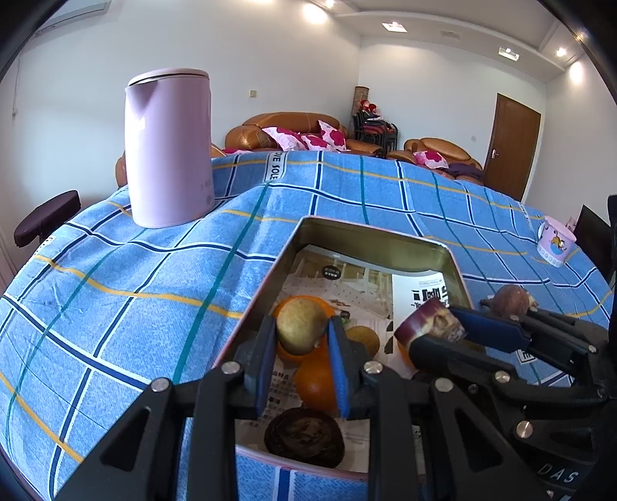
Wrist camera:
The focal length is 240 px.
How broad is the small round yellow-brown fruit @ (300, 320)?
0.023 meters.
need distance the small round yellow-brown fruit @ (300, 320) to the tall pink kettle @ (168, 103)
0.283 meters.
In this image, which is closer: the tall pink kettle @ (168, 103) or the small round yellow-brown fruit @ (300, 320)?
The small round yellow-brown fruit.
